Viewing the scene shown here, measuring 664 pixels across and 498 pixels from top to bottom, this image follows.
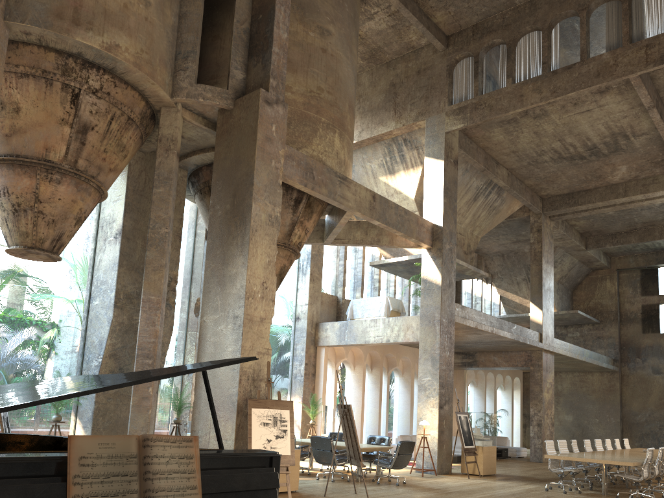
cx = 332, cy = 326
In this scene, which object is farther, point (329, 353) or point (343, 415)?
point (329, 353)

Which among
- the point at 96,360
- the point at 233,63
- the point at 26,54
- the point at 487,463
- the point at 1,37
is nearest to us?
the point at 1,37

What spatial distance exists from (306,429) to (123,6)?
11.8 meters

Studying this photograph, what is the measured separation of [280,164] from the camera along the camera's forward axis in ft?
30.8

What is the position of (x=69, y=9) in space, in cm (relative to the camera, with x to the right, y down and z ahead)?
(-364, -439, 790)

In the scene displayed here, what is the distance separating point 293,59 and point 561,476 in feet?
33.1

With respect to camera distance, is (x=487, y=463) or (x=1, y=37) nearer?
(x=1, y=37)

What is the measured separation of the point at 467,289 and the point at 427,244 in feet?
37.9

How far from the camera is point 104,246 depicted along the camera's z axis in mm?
11356

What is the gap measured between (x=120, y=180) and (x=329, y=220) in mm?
5108

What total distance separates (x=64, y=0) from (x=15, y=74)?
125 centimetres

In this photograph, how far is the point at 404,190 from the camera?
17.2 metres

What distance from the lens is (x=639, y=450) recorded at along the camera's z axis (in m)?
15.5

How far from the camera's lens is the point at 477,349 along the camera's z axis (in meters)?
20.8

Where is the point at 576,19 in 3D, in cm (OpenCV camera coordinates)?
(749, -939, 1747)

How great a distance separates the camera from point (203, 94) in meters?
9.36

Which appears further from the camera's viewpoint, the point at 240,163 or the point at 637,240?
the point at 637,240

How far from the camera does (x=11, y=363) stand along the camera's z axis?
1521 inches

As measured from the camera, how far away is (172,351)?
4765 cm

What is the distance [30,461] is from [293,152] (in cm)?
1019

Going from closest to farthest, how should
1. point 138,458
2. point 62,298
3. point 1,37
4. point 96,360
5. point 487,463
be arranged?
point 138,458, point 1,37, point 96,360, point 487,463, point 62,298

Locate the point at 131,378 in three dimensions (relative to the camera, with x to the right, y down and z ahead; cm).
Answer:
(-64, 17, 183)

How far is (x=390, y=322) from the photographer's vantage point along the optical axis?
15.7 m
